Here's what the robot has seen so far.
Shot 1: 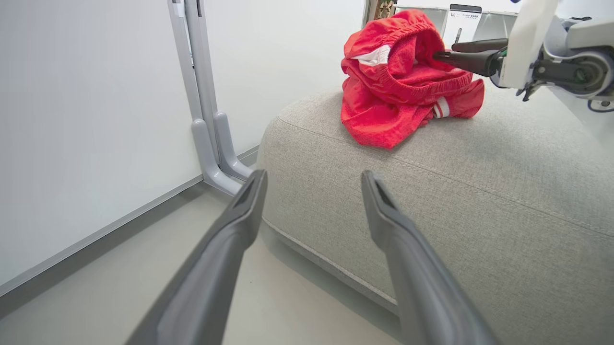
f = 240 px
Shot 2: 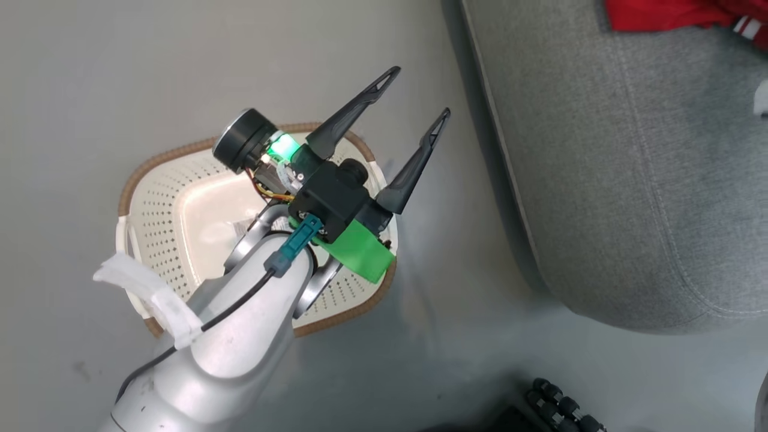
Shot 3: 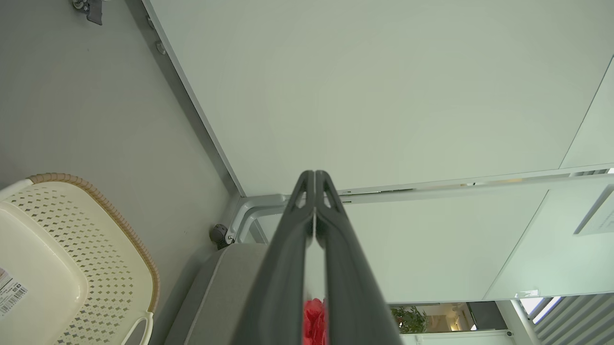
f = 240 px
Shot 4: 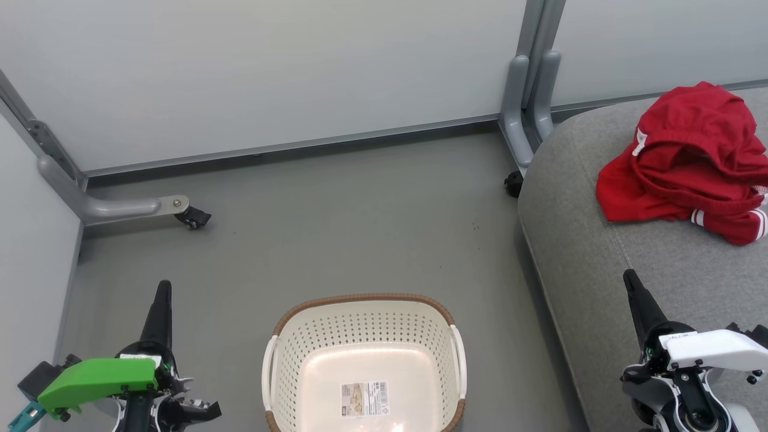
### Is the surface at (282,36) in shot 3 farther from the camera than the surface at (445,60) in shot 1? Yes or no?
yes

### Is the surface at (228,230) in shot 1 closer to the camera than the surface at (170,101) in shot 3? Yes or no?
yes

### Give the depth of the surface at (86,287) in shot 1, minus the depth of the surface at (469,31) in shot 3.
-9.1 centimeters

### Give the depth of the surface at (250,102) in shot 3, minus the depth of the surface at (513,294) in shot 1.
44.4 centimeters

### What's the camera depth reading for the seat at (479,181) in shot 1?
26.1 centimeters

